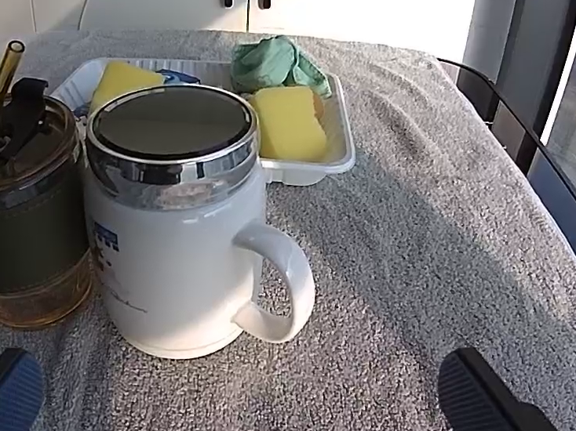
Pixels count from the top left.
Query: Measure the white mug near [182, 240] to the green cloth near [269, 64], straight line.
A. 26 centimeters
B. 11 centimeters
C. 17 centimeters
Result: A
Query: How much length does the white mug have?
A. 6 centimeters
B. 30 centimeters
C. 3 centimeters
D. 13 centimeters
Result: D
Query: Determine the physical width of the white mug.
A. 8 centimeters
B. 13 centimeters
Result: A
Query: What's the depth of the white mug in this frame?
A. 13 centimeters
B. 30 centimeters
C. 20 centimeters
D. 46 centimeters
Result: C
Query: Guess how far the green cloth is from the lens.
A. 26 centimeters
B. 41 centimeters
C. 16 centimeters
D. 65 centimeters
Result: B
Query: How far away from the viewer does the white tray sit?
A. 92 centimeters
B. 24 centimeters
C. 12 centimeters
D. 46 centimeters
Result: D
